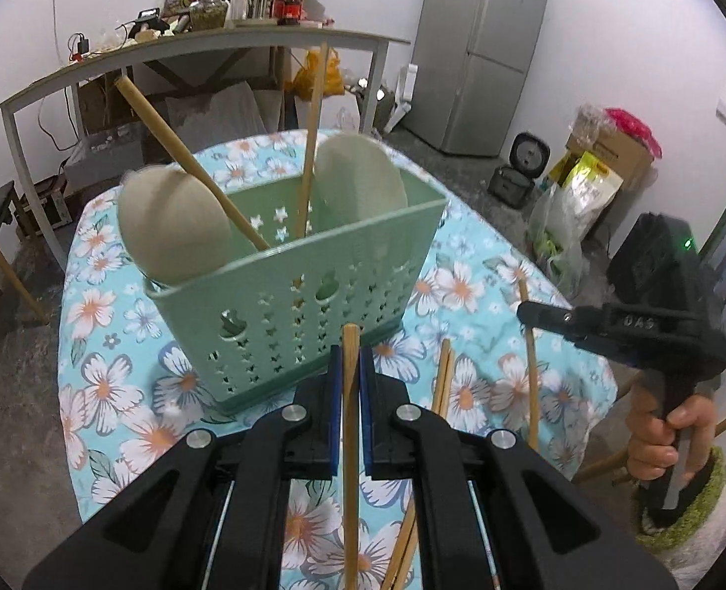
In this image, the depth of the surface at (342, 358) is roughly 4.5 inches.
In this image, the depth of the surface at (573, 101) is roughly 54.2 inches.
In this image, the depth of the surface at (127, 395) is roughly 7.3 inches.
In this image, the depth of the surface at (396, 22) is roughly 60.0 inches.
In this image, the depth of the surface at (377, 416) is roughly 3.2 inches.
